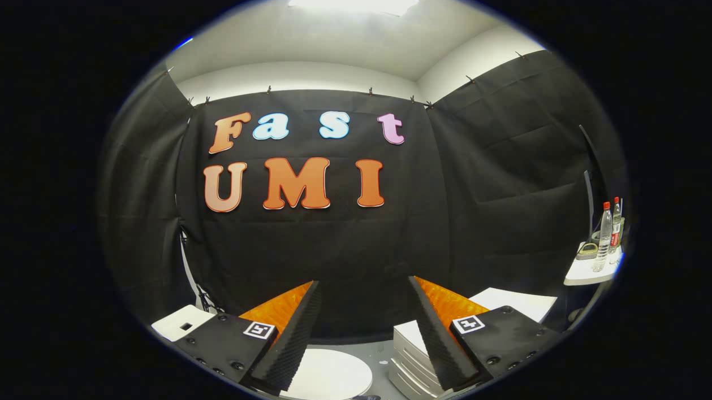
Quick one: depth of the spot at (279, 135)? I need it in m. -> 1.125 m from the camera.
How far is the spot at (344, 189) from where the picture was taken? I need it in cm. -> Estimated at 115.4 cm.
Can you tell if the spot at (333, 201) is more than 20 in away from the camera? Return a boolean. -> true
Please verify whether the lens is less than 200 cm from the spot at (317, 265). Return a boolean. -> true
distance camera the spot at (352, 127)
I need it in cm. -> Somewhere near 126.9 cm.
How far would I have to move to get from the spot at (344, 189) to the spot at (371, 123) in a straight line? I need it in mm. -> Looks like 659 mm.
